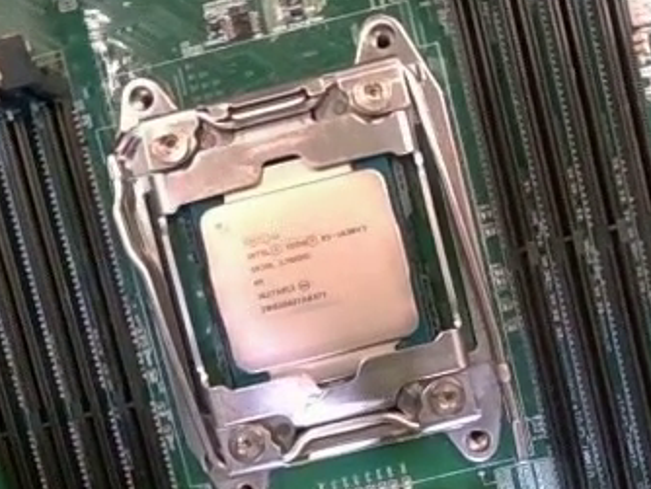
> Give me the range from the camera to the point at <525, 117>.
Around 17.0 cm.
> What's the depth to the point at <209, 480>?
Around 17.8 cm.
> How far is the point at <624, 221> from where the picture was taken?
Around 16.8 cm.
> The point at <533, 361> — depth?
Around 17.1 cm.
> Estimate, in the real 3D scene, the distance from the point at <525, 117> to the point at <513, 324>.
Around 4.6 cm.
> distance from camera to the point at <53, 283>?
Around 17.8 cm.
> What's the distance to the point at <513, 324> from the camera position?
Around 17.3 cm.
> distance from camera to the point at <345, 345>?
Around 16.9 cm.
